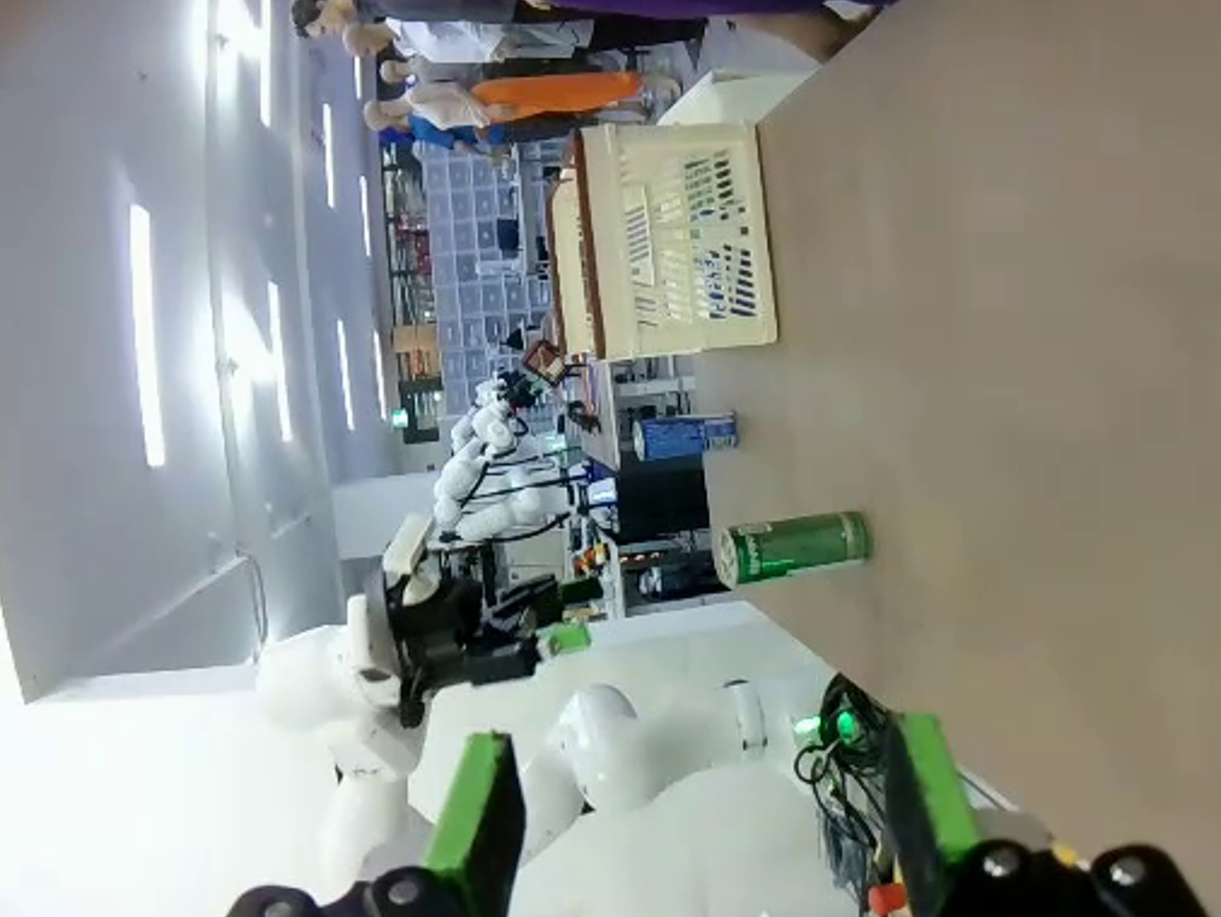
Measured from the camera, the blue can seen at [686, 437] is 1.054 m away.
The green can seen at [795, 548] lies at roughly 0.705 m from the camera.
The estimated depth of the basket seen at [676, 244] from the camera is 0.857 m.
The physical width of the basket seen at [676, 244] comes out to 0.177 m.
